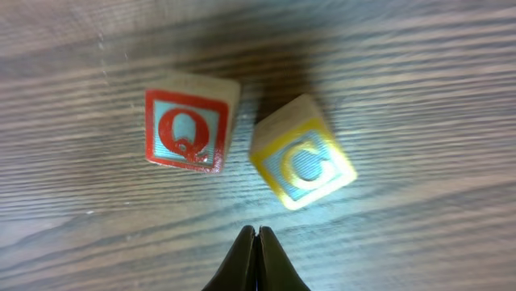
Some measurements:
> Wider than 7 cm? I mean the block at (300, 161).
Nope.
